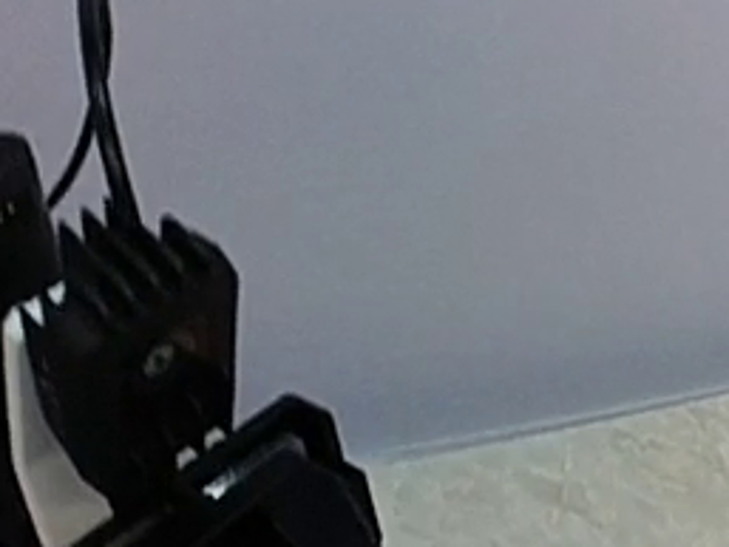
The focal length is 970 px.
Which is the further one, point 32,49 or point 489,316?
point 489,316

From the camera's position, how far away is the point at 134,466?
0.19 meters

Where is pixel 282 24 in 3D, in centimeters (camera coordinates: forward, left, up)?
(56.7, 5.2, 14.8)

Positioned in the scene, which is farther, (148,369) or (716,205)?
(716,205)

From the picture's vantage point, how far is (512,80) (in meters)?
0.63

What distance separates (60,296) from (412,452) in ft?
2.05

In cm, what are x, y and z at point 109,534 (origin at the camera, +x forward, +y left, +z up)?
(21.3, 6.0, -5.9)

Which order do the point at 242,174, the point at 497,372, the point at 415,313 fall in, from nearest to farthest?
the point at 242,174, the point at 415,313, the point at 497,372

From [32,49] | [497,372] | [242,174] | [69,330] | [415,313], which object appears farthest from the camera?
[497,372]

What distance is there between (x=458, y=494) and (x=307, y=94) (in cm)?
29.4

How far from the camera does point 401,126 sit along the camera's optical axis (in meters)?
0.62

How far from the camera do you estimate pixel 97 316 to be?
0.514 ft

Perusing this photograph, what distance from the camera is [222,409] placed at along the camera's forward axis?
0.20 metres

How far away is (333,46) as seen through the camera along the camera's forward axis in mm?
583

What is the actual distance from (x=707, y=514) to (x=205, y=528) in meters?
0.53

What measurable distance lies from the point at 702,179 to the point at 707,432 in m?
0.20

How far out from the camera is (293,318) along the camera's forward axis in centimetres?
67.5

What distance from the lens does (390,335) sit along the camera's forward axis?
705mm

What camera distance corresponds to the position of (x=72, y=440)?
17.5 cm

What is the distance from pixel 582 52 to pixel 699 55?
0.10 metres

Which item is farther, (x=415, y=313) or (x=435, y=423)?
(x=435, y=423)

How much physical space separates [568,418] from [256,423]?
601mm

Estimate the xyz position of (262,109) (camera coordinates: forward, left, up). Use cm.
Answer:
(59.2, 6.4, 10.0)
